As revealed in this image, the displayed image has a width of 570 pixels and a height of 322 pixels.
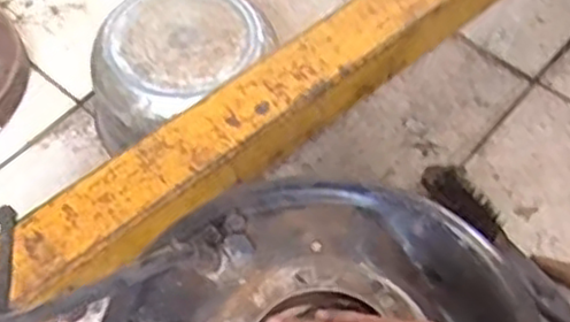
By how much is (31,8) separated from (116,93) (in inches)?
11.52

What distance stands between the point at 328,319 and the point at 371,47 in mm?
387

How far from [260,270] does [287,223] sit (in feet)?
0.14

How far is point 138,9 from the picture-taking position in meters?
0.87

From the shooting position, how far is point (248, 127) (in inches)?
29.08

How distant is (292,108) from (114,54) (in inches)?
8.38

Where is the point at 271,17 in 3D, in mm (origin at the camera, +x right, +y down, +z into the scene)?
(-17, -191, 1046)

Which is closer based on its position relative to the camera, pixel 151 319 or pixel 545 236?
pixel 151 319

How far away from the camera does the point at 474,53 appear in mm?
1010

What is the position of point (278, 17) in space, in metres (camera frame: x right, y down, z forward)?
(-0.008, -0.191, 1.043)

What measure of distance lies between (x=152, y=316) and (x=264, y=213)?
0.349 feet

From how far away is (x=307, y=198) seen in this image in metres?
0.56

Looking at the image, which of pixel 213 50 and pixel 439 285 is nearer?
pixel 439 285

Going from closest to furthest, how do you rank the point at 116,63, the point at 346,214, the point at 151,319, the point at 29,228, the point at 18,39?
1. the point at 151,319
2. the point at 346,214
3. the point at 29,228
4. the point at 116,63
5. the point at 18,39

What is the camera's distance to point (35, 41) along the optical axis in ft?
3.31

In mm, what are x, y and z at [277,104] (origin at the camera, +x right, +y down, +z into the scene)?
(-7, -55, 754)

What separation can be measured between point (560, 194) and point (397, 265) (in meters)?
0.43

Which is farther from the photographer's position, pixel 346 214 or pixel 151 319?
pixel 346 214

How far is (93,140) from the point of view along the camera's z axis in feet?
3.04

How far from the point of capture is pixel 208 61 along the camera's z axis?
2.740 feet

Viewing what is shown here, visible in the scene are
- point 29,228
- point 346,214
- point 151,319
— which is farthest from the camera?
point 29,228

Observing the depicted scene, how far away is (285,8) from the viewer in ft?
3.44

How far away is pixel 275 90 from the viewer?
761 mm
